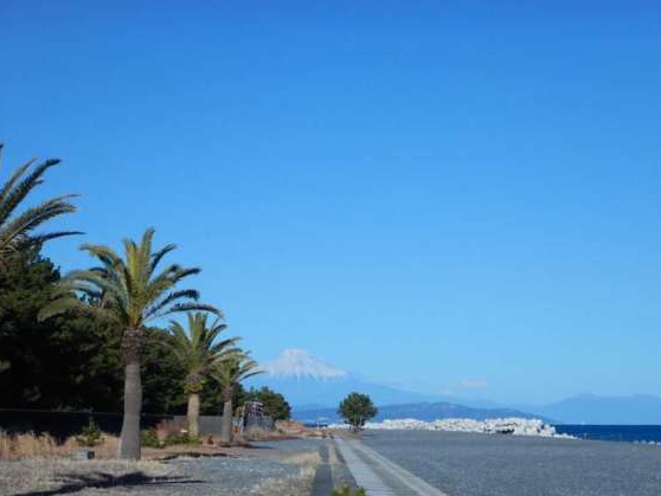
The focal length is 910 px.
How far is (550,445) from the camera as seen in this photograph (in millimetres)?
68967

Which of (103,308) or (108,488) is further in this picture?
(103,308)

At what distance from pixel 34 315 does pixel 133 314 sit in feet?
41.8

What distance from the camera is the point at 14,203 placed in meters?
16.2

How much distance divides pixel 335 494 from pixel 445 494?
10.2m

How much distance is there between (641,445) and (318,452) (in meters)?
39.7

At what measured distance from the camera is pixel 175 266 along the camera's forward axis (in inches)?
1107

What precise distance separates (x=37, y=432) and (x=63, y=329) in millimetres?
7831

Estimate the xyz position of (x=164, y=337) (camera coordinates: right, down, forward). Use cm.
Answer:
(-1094, 593, 5979)

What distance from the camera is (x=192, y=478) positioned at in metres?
22.9

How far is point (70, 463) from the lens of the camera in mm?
25243

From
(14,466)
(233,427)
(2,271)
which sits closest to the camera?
(2,271)

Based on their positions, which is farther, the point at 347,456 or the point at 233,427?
the point at 233,427

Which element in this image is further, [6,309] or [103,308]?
[6,309]

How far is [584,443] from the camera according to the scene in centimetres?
7859

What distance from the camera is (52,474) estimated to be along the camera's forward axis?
21367 mm

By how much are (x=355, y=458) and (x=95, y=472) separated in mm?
18160

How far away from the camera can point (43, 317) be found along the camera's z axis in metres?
25.6

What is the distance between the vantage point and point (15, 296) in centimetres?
3726

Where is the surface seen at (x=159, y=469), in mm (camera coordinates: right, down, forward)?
(-4802, 6218, 25448)

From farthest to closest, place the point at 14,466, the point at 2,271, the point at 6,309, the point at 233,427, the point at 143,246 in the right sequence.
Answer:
the point at 233,427 → the point at 6,309 → the point at 143,246 → the point at 14,466 → the point at 2,271

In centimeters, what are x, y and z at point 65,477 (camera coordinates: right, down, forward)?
(-610, 530, 2092)

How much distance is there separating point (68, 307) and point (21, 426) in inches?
315
